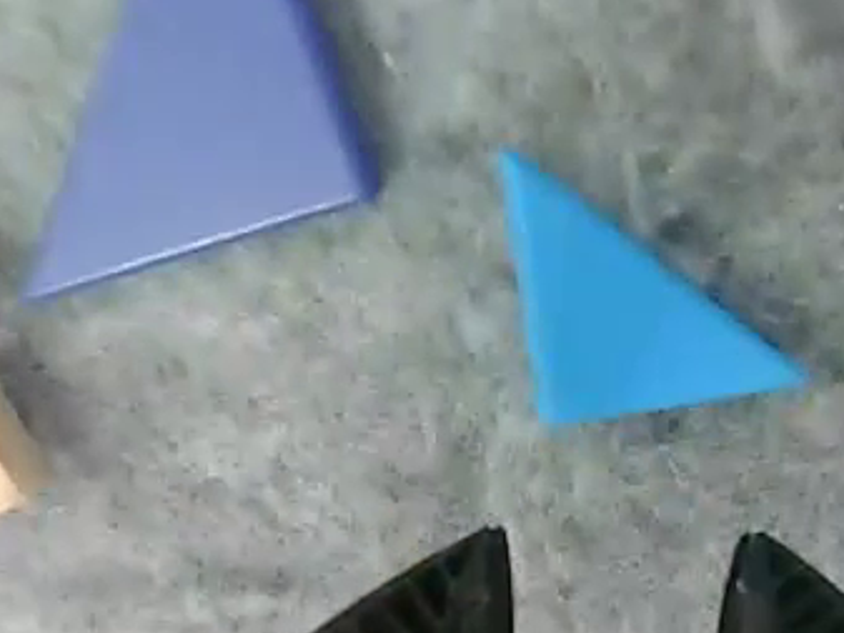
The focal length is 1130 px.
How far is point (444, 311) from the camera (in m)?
0.149
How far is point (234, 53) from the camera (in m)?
0.133
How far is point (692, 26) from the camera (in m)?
0.136
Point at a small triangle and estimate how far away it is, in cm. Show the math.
Location: (624, 336)
Endpoints: (541, 413), (658, 261)
Size in the image = √((658 − 541)² + (413 − 261)²) = 192 px
True size ≈ 2.4 cm
Distance from the camera = focal length × true size ÷ size in the image = 1130 × 2.4 ÷ 192 = 14.1 cm
